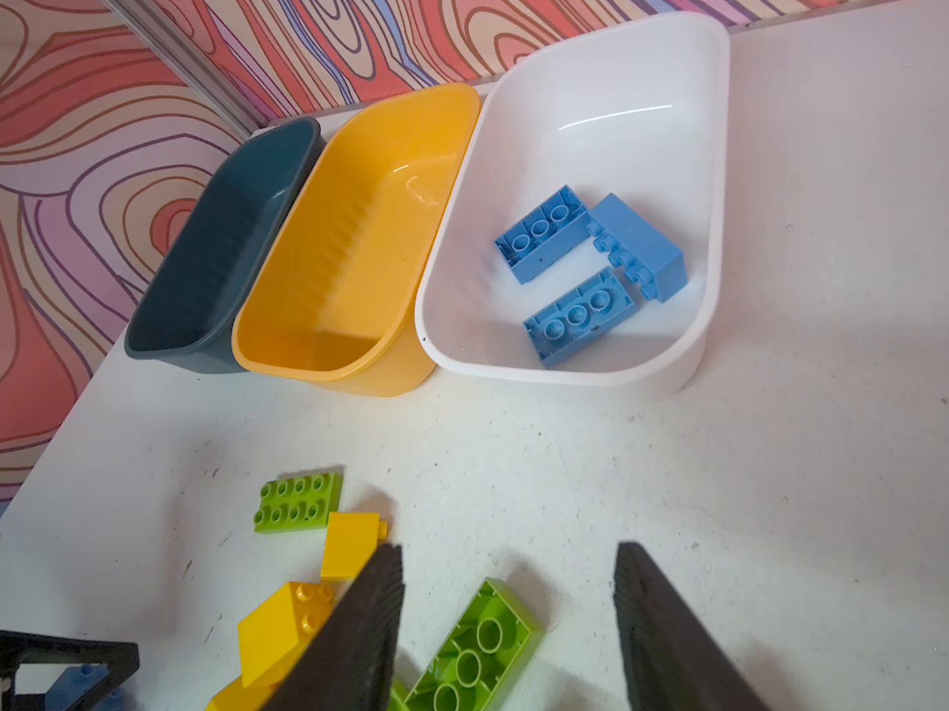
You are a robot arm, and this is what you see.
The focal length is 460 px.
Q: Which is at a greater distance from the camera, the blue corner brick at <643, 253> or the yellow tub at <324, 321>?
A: yellow tub
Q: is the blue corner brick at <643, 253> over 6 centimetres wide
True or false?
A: False.
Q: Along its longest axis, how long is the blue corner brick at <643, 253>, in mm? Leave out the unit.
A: 69
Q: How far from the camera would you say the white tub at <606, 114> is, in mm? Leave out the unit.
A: 358
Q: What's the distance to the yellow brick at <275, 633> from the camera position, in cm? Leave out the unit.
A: 24.8
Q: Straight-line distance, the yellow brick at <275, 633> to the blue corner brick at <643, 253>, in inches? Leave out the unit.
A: 11.0
